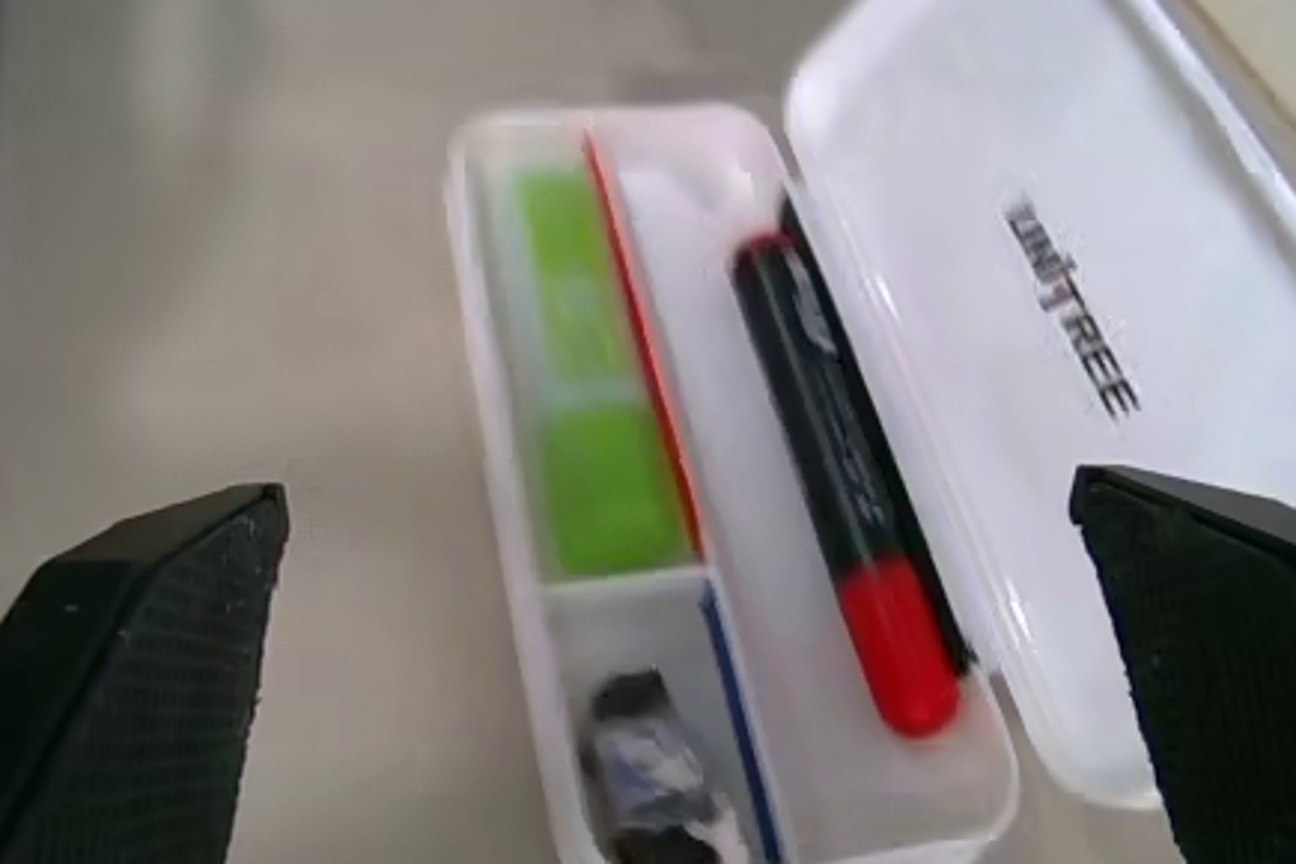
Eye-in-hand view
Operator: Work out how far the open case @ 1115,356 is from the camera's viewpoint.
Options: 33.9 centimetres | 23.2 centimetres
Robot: 23.2 centimetres
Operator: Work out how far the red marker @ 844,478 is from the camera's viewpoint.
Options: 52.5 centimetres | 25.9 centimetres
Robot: 25.9 centimetres
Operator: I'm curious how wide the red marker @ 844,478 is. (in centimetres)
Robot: 1.6 centimetres
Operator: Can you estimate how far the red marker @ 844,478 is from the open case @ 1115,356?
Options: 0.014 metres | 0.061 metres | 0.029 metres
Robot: 0.061 metres
